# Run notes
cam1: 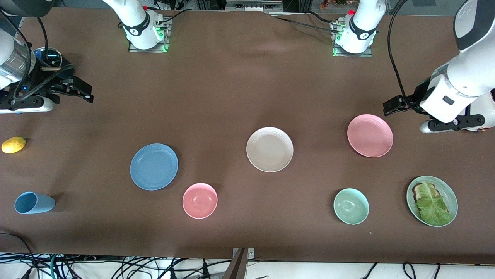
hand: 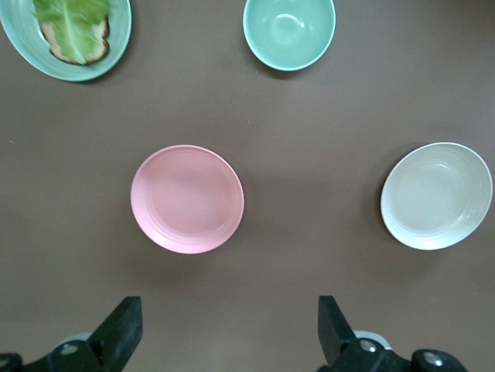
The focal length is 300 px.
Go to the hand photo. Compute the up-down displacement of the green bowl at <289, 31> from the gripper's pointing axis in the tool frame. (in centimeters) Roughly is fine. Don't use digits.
up twenty-eight centimetres
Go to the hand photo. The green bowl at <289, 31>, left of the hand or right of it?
right
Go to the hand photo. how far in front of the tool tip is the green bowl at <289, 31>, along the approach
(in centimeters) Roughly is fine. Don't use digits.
thirty-three centimetres
